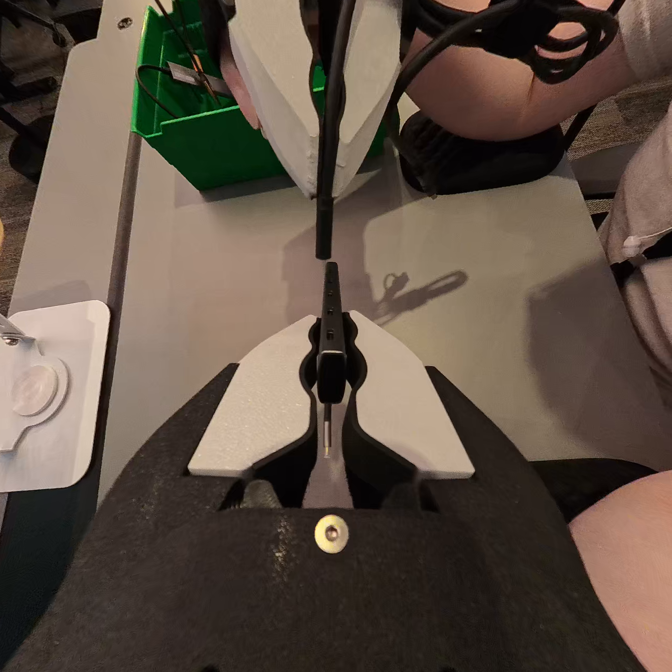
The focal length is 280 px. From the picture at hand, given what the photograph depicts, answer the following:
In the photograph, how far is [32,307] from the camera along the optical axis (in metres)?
0.393

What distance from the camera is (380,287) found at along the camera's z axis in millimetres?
329

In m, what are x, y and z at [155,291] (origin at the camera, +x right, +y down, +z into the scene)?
(-0.238, -0.058, 0.371)

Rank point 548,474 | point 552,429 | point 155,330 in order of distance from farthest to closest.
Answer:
1. point 155,330
2. point 552,429
3. point 548,474

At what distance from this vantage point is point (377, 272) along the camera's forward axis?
13.19 inches

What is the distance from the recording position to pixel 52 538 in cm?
30.7

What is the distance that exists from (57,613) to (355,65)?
0.529ft

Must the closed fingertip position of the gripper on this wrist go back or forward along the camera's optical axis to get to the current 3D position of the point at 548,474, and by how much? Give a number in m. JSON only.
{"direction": "forward", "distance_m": 0.100}

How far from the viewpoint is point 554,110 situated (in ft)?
0.944

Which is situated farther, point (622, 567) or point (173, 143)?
point (173, 143)

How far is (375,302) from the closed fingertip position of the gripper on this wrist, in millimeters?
190

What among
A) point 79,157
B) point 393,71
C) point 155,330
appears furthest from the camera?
point 79,157

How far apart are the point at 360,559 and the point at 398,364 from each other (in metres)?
0.059

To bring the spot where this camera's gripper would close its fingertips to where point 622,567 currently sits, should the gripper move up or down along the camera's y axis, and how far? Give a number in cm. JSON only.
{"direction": "down", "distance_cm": 13.8}

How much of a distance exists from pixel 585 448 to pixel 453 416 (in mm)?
281

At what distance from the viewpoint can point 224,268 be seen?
365 millimetres

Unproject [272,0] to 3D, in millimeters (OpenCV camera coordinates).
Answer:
(-20, -108, 91)

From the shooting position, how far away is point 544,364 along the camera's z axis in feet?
0.929

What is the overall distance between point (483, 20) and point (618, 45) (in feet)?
0.792

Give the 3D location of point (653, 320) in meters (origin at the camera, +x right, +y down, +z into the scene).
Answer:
(0.310, -0.015, 0.275)

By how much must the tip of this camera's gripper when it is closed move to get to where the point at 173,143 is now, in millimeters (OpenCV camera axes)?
(-186, -212, 180)

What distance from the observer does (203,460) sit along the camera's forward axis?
6.5 centimetres

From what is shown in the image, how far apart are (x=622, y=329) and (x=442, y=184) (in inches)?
9.54

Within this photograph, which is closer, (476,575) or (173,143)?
(476,575)

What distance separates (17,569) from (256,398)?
454mm

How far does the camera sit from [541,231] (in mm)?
319
